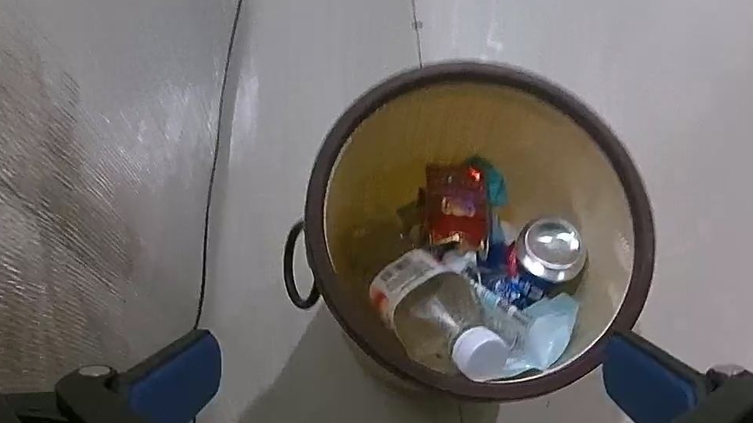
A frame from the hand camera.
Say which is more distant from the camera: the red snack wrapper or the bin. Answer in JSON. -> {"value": "red snack wrapper"}
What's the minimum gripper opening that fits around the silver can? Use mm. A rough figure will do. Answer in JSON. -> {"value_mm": 59}
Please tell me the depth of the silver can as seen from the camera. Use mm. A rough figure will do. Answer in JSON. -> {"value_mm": 460}
